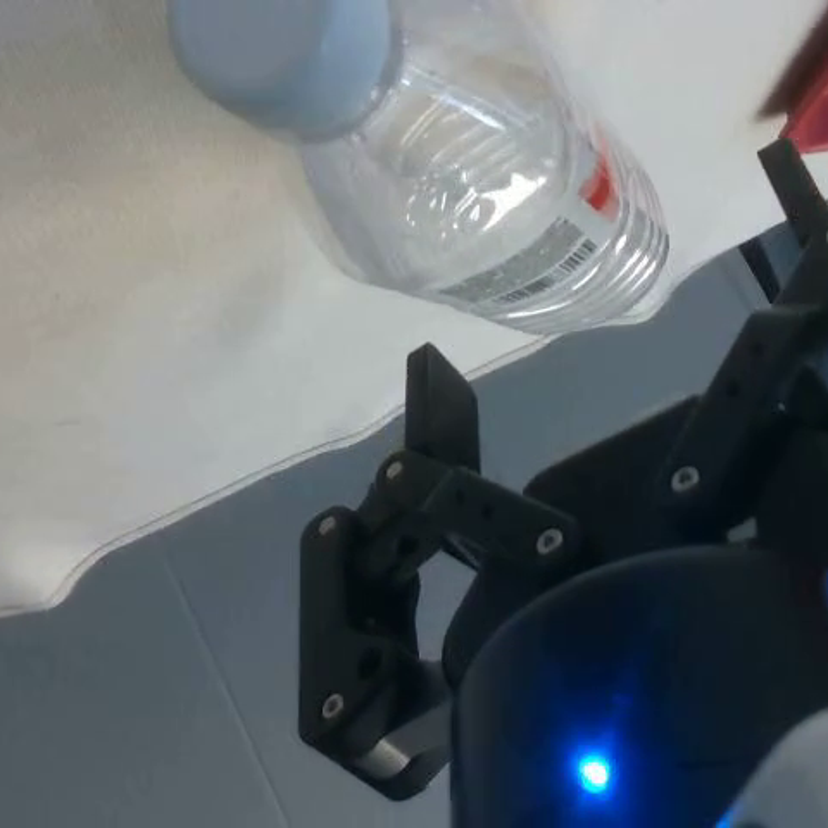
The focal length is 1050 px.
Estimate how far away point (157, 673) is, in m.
1.14
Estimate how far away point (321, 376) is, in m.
0.50
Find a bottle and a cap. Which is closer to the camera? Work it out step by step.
Bottle: pixel (473, 194), depth ≈ 20.4 cm
Cap: pixel (301, 68), depth ≈ 15.7 cm
Compare the depths: 15.7 < 20.4
Answer: cap
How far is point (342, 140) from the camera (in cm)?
18.2
